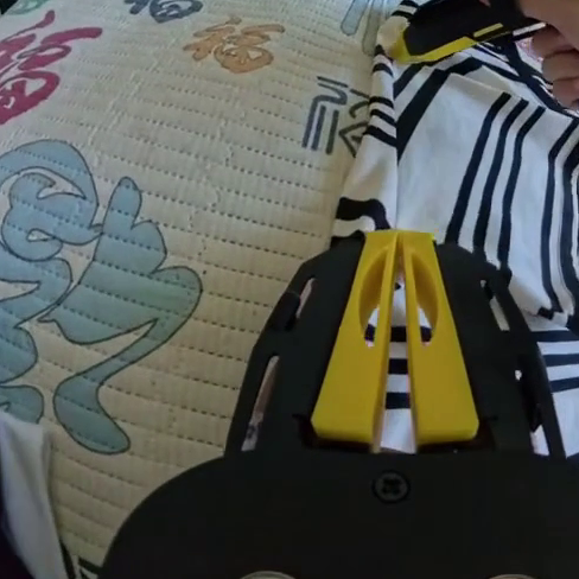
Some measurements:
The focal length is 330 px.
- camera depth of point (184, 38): 22.0cm
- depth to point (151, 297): 17.8cm
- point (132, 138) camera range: 19.4cm
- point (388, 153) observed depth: 20.1cm
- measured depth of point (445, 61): 24.1cm
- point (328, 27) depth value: 23.5cm
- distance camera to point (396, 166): 20.8cm
